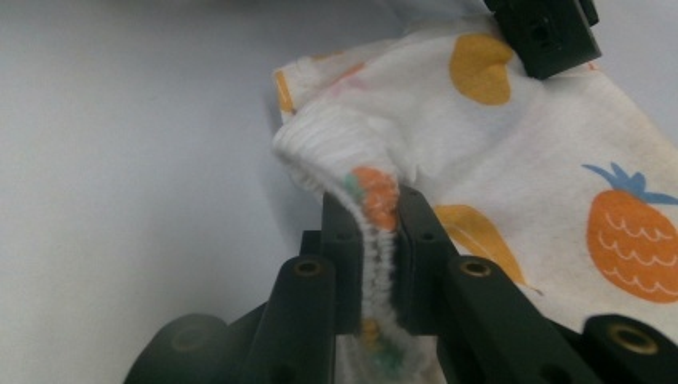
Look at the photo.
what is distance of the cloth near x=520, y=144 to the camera 10.7 cm.
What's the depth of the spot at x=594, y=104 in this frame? 11.3 cm.
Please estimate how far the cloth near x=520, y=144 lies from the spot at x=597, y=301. 4.8 cm.
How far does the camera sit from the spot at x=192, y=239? 11.6 cm.
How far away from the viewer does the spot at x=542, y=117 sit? 11.2 cm.
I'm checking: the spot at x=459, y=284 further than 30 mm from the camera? Yes.
